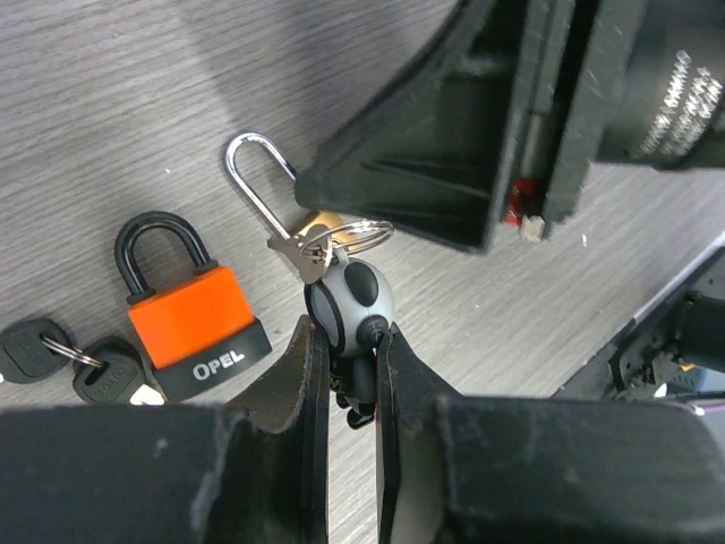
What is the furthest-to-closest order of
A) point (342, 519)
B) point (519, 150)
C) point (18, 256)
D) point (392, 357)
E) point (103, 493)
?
point (342, 519)
point (18, 256)
point (519, 150)
point (392, 357)
point (103, 493)

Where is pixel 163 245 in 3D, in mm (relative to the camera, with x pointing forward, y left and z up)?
(181, 82, 12)

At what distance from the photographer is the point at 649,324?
0.378m

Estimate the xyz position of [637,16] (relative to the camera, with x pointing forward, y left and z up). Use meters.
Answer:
(0.106, -0.066, 0.062)

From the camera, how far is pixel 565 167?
13.0 centimetres

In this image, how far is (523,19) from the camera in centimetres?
11.3

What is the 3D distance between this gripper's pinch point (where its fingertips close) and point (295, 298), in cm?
7.3

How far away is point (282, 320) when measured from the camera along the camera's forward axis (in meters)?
0.214

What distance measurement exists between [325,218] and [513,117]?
0.103m

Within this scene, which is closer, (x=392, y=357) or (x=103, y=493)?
(x=103, y=493)

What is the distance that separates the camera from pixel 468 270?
270mm

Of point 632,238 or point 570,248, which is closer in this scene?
point 570,248

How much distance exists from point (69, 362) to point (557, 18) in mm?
199

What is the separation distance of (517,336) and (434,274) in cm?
8.9

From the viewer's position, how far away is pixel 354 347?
12.3 cm

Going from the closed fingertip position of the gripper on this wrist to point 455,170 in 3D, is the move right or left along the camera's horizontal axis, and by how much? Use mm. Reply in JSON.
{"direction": "right", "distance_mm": 35}

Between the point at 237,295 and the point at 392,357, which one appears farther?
the point at 237,295

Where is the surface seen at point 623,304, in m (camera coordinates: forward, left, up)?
(0.365, -0.215, -0.025)

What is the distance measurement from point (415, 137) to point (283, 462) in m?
0.123

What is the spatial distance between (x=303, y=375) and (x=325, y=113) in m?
0.150

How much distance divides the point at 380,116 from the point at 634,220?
296 mm

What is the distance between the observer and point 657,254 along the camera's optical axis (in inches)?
14.96

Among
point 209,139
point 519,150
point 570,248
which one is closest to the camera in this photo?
point 519,150

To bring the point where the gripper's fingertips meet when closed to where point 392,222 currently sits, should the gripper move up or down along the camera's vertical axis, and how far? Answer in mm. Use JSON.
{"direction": "up", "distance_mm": 38}

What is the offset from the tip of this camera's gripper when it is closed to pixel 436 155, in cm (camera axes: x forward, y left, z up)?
(0.2, -2.8, 5.8)

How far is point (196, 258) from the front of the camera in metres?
0.178

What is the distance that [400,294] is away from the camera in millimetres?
247
